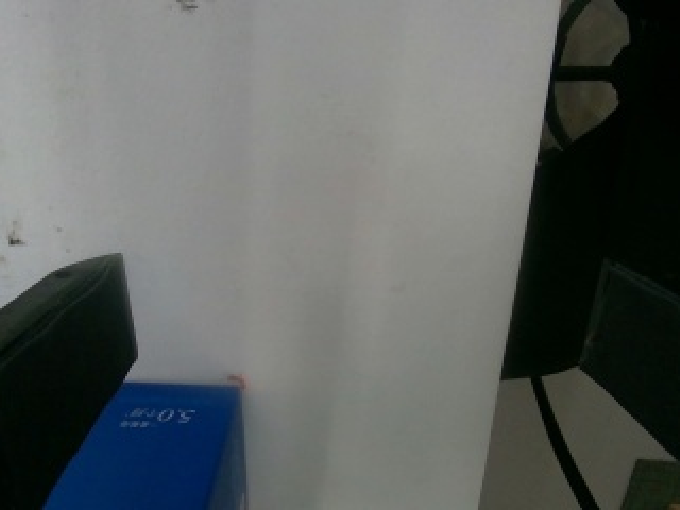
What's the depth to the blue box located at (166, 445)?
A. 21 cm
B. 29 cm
A
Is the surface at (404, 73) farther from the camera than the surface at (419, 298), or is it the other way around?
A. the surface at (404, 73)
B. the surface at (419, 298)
B
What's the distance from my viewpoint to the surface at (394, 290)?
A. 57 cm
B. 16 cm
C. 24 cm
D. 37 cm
C
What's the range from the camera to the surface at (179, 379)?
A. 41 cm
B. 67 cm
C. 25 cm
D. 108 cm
C
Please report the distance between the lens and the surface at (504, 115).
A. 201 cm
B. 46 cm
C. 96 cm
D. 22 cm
D
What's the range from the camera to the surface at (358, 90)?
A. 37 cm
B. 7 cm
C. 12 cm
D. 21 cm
D
